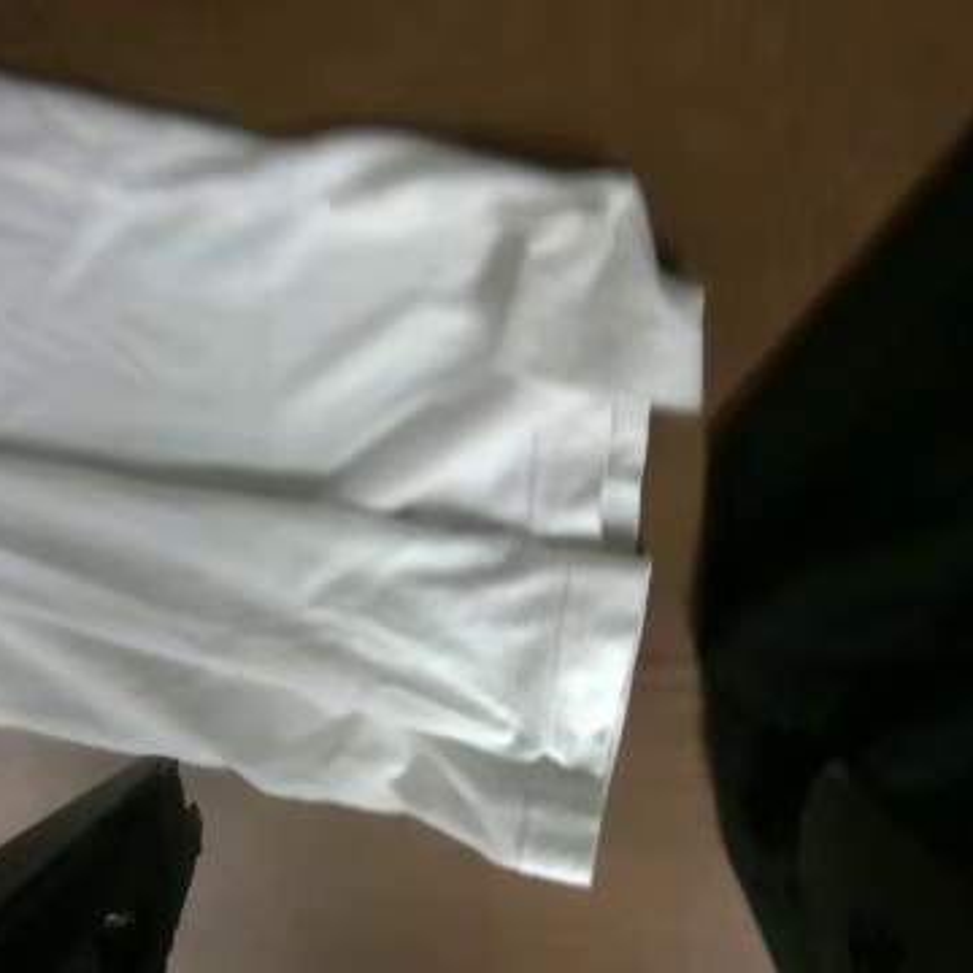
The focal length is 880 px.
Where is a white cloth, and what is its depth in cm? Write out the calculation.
Location: (144, 395)
Edge pixels: (68, 735), (184, 119)
Apparent size = √((184 - 68)² + (735 - 119)²) = 627 px
Real size ≈ 24.9 cm
Depth = focal length × real size / apparent size = 880 × 24.9 / 627 = 34.9 cm
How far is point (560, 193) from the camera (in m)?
0.270
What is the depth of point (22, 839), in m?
0.072
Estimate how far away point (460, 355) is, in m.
0.298
